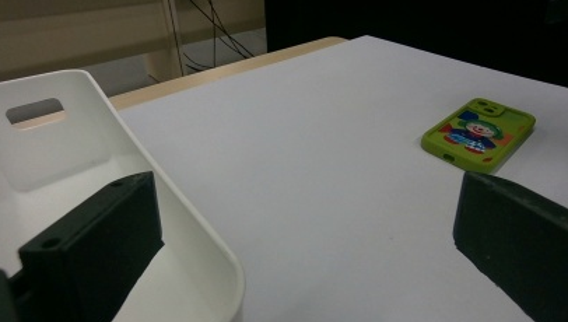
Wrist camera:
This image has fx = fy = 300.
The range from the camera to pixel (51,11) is 126.4 cm.
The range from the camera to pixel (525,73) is 92.1 cm.
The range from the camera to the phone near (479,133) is 34.6 cm.
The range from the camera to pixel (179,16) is 160.3 cm.
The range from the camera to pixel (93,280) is 6.2 cm.
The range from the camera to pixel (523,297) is 7.1 cm.
